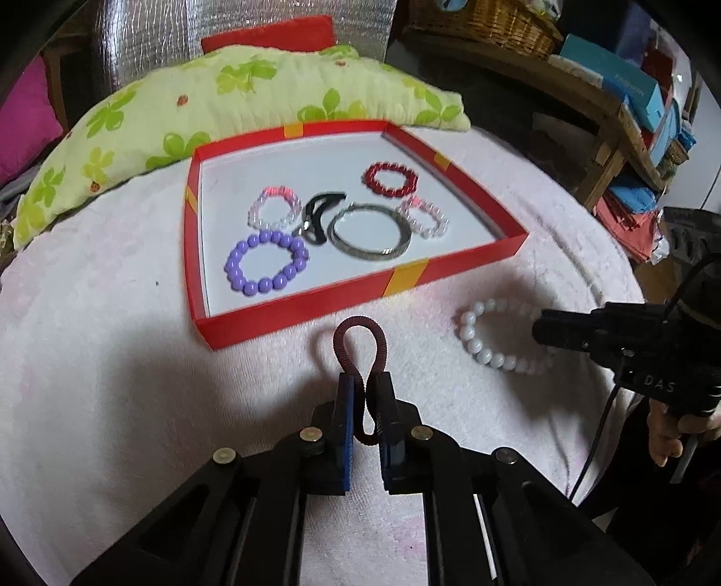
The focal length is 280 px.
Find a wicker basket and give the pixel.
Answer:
(487, 22)

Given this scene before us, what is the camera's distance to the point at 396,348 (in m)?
0.163

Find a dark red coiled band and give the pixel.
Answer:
(360, 336)

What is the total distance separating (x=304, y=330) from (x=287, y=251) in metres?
0.063

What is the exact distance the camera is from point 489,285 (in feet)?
0.666

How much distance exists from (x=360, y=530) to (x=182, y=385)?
12.6 cm

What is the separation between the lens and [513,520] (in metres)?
0.042

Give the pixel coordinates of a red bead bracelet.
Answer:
(389, 180)

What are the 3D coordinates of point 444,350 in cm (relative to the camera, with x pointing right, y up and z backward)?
(5.3, -2.5, -16.6)

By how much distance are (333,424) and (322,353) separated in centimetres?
7.3

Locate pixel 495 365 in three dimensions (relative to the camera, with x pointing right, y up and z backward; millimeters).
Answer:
(88, -36, -163)

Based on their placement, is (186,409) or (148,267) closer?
(186,409)

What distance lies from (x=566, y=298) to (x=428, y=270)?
15.9cm

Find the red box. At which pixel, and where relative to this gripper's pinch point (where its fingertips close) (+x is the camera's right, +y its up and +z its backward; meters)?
(315, 307), offset (-0.025, 0.036, -0.024)

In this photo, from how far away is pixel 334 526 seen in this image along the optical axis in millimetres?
106

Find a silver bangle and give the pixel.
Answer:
[370,232]

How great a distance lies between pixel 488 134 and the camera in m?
0.527

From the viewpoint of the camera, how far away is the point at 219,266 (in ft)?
0.581

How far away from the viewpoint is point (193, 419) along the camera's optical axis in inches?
4.87

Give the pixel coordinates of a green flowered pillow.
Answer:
(253, 90)

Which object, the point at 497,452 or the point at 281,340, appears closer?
the point at 497,452

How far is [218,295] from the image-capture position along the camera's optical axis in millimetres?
163

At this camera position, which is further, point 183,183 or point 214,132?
point 214,132
